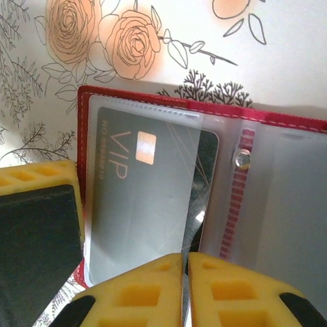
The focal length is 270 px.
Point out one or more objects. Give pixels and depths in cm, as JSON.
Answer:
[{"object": "card holder", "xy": [317, 197], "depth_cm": 7.6}]

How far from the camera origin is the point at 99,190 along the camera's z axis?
12.9 centimetres

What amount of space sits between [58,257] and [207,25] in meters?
0.099

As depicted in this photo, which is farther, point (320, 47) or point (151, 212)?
point (151, 212)

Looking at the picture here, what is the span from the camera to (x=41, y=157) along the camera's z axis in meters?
0.159

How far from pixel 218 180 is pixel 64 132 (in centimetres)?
8.9

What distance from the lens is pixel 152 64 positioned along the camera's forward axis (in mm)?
104

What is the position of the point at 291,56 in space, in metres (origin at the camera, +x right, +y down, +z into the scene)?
(0.037, -0.031, 0.074)

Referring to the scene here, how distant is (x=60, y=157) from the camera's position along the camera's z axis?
0.485 ft

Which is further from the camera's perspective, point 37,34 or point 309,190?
point 37,34

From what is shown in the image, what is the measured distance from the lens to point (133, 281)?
0.071 meters

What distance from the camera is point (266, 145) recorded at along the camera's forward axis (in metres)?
0.082

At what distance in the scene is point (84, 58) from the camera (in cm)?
12.5

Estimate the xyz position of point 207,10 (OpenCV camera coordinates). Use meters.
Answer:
(0.015, -0.051, 0.087)

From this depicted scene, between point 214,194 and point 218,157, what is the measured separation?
14 millimetres

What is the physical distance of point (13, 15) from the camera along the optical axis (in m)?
0.153

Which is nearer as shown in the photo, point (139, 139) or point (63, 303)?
point (139, 139)

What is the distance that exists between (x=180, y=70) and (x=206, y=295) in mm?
74
